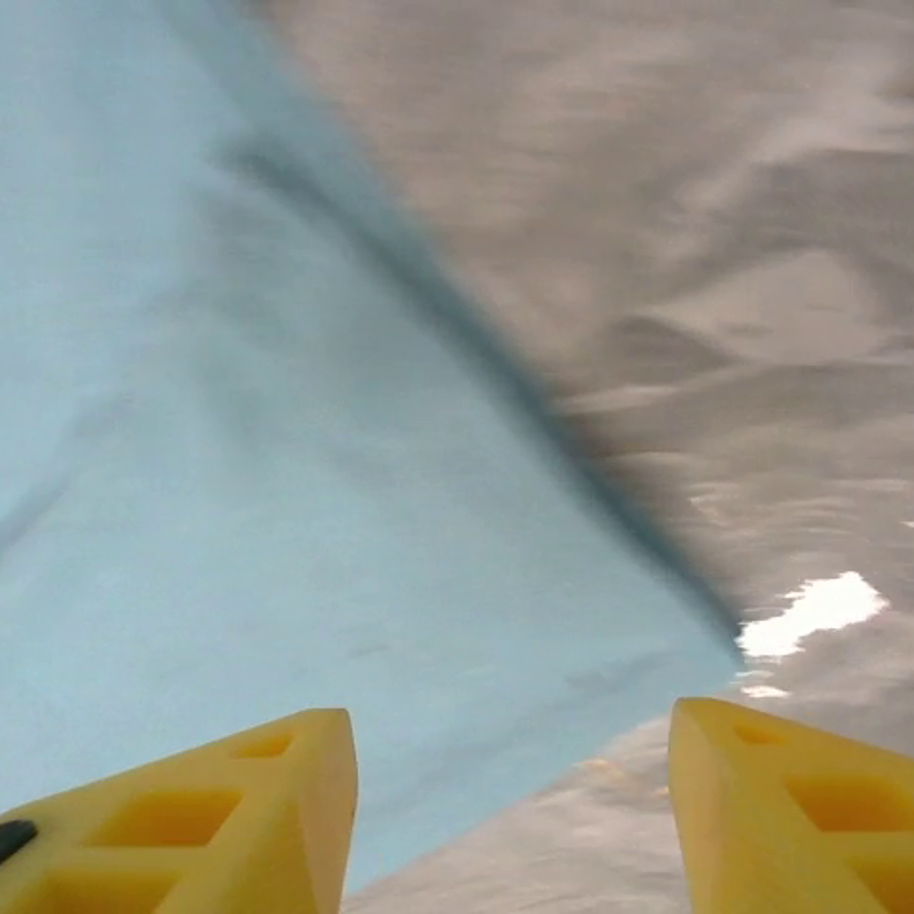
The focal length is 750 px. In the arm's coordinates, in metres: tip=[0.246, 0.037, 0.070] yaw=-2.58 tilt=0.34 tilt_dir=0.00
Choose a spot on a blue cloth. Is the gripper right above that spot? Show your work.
Blue cloth: at (227, 476)
Spot straight below the gripper: (594, 560)
Error right in the image ~ -0.081 m
Error up in the image ~ 0.013 m
Image right, in the arm's axes = (cos(yaw), sin(yaw)) = (cos(-2.58), sin(-2.58)) = (-0.846, -0.533)
Image up, in the arm's axes = (-sin(yaw), cos(yaw)) = (0.533, -0.846)
Move = error right * image right + error up * image up = -0.081 * (-0.846, -0.533) + 0.013 * (0.533, -0.846) = (0.075, 0.032) m
Goal = tip + move = (0.246, 0.037) + (0.075, 0.032) = (0.321, 0.069) m
Distance to move = sqrt(0.075**2 + 0.032**2) = 0.082 m
Lined up (within 0.02 m)? 0.082 >= 0.02, so no
